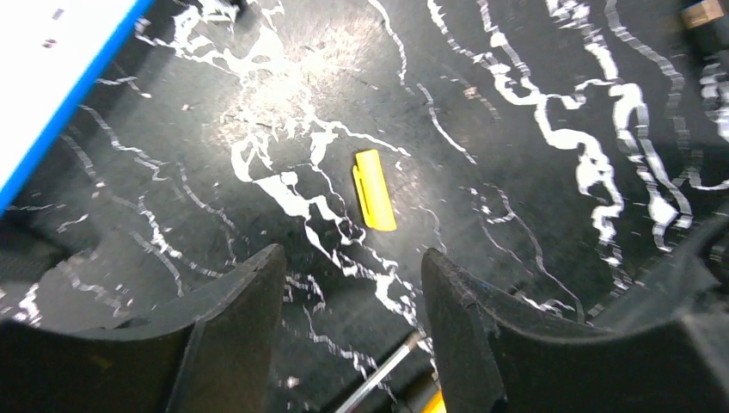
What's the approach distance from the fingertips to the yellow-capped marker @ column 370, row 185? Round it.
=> roughly 5 centimetres
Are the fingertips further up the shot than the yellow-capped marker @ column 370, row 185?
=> no
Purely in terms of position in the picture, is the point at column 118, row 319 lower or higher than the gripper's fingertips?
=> lower
